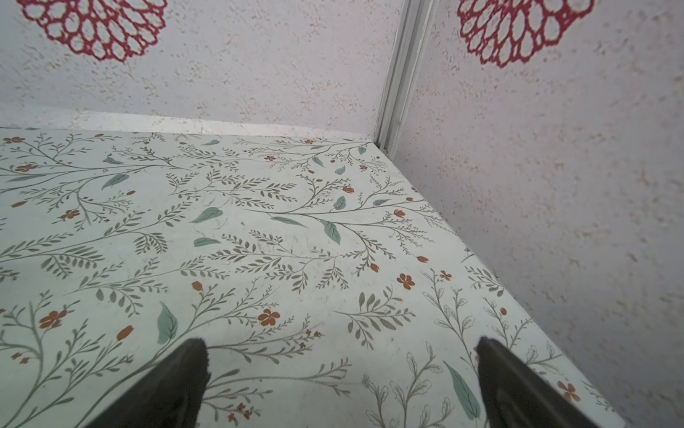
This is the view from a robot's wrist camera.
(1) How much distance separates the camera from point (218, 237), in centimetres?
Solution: I'd say 27.5 cm.
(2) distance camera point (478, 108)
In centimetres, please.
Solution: The depth is 38.0 cm.
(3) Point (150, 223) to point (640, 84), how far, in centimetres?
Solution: Just about 45.2 cm.
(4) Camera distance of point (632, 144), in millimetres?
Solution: It's 236 mm away.
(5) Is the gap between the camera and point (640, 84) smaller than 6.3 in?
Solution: No
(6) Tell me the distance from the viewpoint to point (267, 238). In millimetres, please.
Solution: The depth is 284 mm.
